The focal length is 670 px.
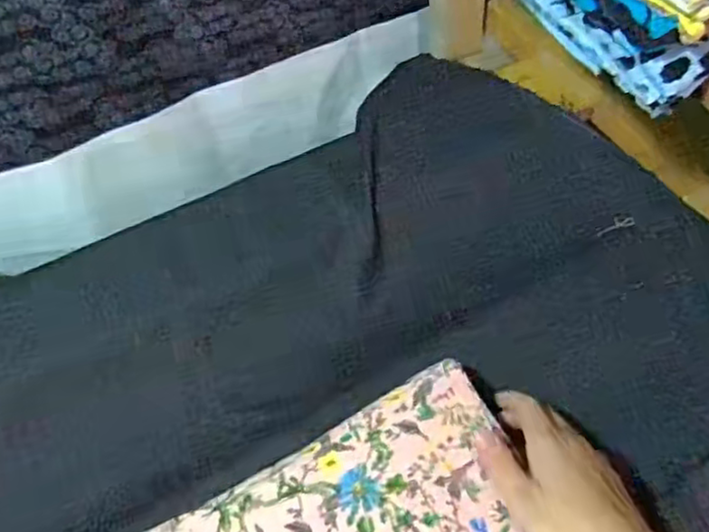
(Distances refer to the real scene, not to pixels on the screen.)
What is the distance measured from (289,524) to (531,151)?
1.304 feet

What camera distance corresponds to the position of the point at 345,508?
424 millimetres

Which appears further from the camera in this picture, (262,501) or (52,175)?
(52,175)

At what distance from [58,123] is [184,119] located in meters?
0.15

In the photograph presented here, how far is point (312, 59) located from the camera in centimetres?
81.7

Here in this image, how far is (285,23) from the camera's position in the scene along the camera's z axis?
2.452 feet

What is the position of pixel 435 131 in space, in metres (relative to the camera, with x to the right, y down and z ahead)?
(0.083, -0.138, 0.664)

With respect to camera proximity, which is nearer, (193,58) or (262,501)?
(262,501)

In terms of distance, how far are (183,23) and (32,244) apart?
0.31 m

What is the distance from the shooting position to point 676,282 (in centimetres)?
54.6

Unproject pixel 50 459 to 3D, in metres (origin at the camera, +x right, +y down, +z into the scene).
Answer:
(-0.219, 0.135, 0.535)

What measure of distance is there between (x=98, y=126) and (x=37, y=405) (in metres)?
0.31

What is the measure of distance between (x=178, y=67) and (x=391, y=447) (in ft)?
1.56

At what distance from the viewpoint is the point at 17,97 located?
0.66 metres

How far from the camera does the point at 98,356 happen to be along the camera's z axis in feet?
1.90

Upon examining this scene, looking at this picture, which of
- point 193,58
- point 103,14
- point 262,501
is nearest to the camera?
point 262,501

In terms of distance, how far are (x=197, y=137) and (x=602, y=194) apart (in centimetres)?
48.2

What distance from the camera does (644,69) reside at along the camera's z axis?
37.0 centimetres

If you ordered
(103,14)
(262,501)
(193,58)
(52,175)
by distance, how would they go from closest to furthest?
1. (262,501)
2. (103,14)
3. (193,58)
4. (52,175)

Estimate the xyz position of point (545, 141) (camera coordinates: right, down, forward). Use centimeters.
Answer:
(19.0, -12.4, 63.6)

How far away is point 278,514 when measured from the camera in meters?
0.43

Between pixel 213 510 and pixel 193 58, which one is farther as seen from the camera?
pixel 193 58

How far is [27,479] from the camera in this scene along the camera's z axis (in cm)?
52.4
